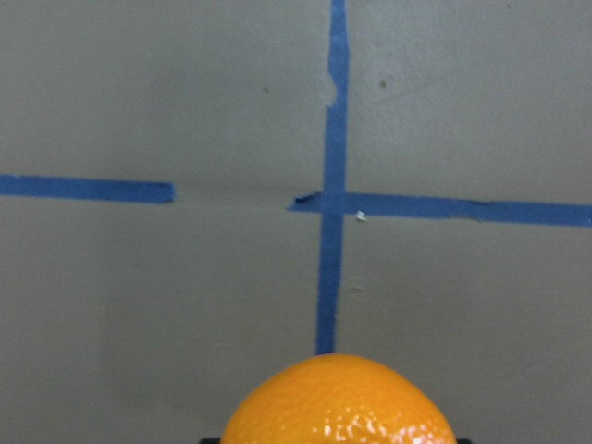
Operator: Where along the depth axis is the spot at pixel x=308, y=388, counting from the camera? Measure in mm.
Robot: 144 mm
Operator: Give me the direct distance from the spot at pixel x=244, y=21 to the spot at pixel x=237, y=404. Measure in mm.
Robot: 177 mm
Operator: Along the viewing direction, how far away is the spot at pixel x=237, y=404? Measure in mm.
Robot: 180 mm
